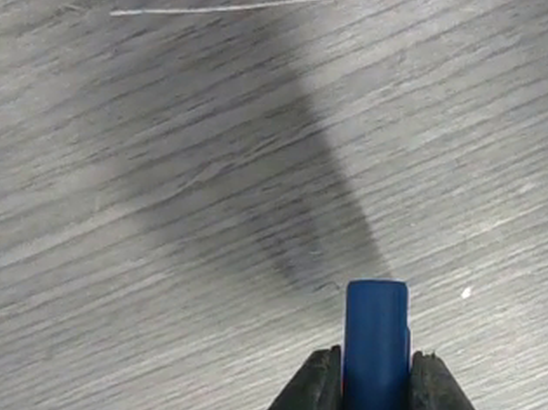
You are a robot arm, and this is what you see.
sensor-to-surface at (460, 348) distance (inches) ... 6.6
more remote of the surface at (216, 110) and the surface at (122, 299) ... surface at (122, 299)
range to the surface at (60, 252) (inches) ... 5.5
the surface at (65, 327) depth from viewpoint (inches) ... 5.9
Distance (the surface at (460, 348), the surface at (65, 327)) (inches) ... 3.3
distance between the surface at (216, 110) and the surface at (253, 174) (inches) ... 0.5
